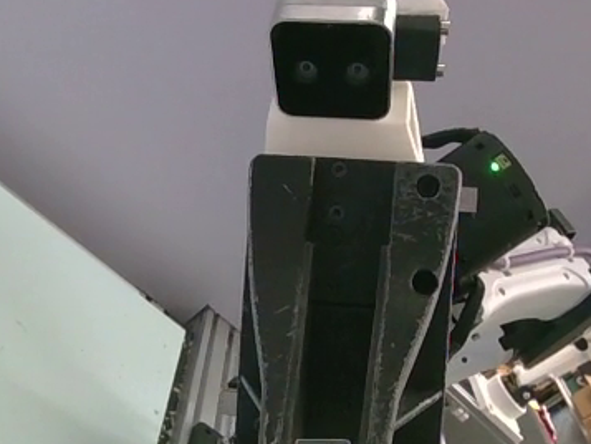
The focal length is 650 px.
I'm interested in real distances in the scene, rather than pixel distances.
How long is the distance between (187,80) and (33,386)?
0.408m

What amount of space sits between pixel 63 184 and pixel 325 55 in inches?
26.51

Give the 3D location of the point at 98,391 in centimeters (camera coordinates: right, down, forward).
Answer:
(-16.3, 14.1, 54.0)

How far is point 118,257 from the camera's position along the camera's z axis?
35.03 inches

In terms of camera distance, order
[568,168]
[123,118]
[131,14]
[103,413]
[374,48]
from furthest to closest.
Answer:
[568,168]
[123,118]
[131,14]
[103,413]
[374,48]

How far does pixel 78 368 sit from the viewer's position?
54.0 centimetres

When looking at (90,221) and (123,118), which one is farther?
(90,221)

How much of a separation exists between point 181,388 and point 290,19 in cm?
48.1

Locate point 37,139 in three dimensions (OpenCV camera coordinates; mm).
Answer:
(-308, -98, 793)

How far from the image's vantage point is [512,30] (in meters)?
0.746

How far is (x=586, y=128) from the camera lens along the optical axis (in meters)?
0.822

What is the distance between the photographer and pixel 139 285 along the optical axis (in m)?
0.904

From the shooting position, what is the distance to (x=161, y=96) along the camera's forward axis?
0.780 m

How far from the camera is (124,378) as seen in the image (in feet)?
1.874

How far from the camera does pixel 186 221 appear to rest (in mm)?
868

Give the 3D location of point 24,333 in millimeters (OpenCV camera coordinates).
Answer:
(-215, 89, 522)

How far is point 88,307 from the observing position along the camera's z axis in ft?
1.941

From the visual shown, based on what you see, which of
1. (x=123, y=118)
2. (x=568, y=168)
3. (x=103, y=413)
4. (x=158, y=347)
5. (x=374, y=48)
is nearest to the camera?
(x=374, y=48)

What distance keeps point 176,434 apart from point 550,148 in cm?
58.9

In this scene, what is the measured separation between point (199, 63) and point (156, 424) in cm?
41.1

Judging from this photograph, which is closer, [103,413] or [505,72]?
[103,413]

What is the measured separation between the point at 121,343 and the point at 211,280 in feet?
1.012
